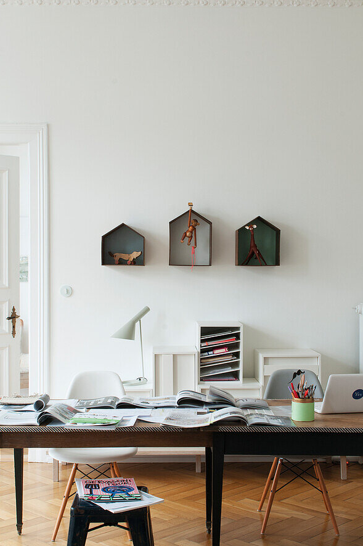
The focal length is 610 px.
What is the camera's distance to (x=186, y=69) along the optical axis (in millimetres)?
4748

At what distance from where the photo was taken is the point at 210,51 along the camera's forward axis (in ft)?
15.6

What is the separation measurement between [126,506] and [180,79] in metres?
3.36

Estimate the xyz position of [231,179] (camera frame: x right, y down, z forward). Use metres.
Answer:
(0.39, -0.73, 4.75)

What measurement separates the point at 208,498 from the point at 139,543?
0.92 m

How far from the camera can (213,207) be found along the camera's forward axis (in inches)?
187

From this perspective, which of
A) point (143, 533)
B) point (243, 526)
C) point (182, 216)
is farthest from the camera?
point (182, 216)

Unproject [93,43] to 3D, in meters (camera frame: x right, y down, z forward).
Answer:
(-0.68, -1.79, 4.74)

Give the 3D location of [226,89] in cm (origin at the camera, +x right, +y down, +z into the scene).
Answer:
(35, -144, 475)

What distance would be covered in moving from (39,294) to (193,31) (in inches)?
93.5

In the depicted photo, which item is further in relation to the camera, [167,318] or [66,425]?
[167,318]

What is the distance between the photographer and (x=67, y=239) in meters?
4.74

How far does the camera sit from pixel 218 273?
4760 mm

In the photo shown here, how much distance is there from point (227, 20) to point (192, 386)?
2832 mm

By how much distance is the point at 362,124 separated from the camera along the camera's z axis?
4.78 metres

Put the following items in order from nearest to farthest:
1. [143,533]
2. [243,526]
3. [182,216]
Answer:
[143,533] → [243,526] → [182,216]

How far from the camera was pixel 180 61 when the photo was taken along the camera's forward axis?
4.75 metres

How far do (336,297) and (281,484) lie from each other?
4.95ft

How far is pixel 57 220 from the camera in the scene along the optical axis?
4.73 meters

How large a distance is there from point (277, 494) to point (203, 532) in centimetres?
80

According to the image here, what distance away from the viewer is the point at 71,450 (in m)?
3.31

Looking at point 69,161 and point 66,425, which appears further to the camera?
point 69,161

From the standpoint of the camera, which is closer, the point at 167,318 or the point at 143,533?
the point at 143,533
